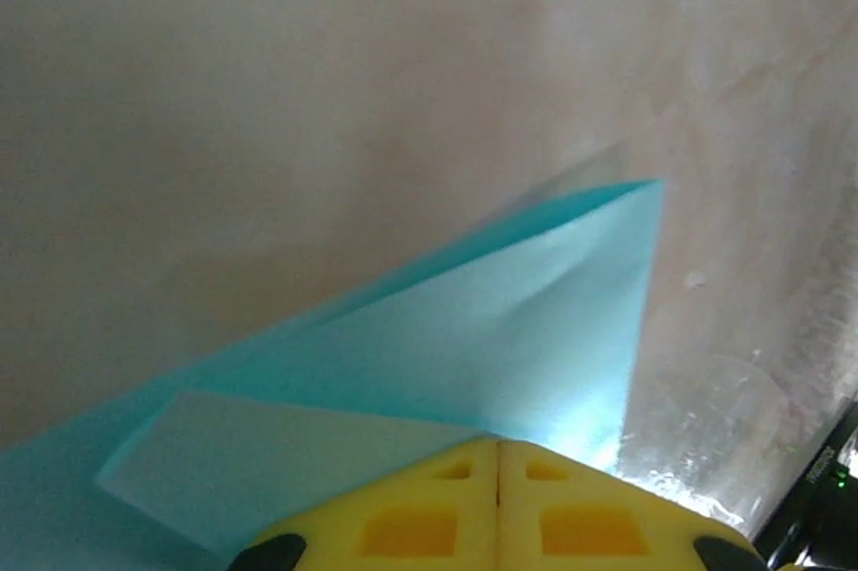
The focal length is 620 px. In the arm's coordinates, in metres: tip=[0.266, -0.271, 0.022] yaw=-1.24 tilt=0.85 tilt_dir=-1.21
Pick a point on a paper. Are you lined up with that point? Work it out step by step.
Paper: pixel (506, 334)
Going straight down, the gripper lands at: (462, 447)
Offset right in the picture ~ 0.008 m
Offset up in the picture ~ 0.018 m
Picture right, in the arm's axes = (cos(yaw), sin(yaw)) = (cos(-1.24), sin(-1.24)) = (0.325, -0.946)
Picture up, in the arm's axes = (-sin(yaw), cos(yaw)) = (0.946, 0.325)
Move = offset right * picture right + offset up * picture up = 0.008 * (0.325, -0.946) + 0.018 * (0.946, 0.325) = (0.020, -0.002) m
Goal = tip + move = (0.266, -0.271) + (0.020, -0.002) = (0.286, -0.273) m
Length of the move = sqrt(0.020**2 + (-0.002)**2) = 0.02010 m
Lined up (within 0.02 m)? 0.02010 >= 0.02, so no
